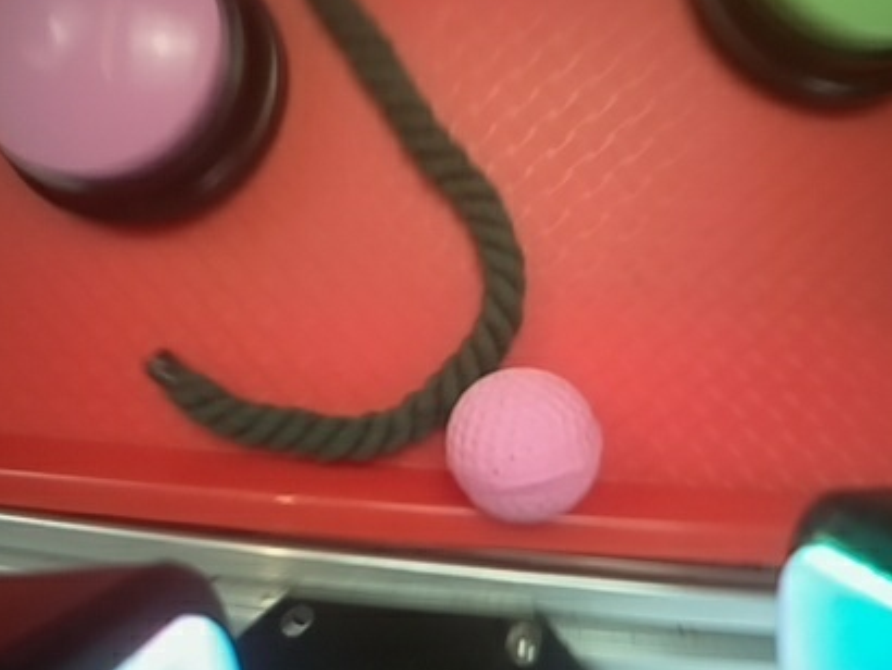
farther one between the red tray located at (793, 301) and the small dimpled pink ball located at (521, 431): red tray
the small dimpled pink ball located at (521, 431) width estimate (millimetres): 40
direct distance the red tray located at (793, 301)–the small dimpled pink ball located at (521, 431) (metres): 0.095
